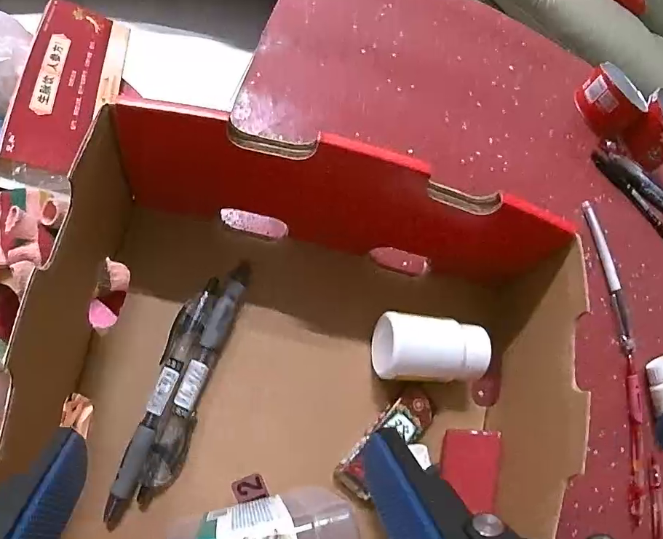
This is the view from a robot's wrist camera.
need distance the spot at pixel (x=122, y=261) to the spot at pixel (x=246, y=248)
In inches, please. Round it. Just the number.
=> 3
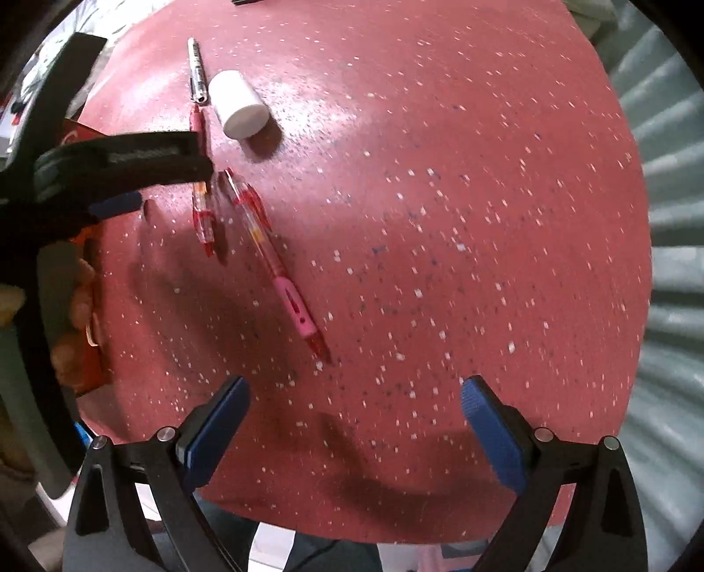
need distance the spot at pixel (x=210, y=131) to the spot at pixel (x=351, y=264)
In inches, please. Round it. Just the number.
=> 6
